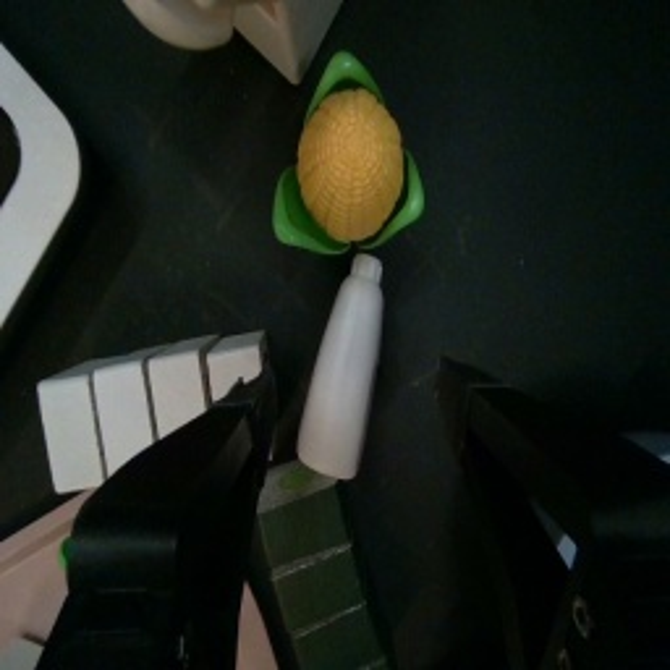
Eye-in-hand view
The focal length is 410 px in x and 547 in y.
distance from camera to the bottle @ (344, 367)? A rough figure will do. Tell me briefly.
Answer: Looks like 17 centimeters.
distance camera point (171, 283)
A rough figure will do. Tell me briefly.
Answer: Approximately 21 centimeters.
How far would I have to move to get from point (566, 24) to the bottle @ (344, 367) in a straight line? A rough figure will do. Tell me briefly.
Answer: Close to 17 centimeters.
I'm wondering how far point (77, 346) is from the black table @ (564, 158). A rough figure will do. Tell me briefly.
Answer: Just about 26 centimeters.
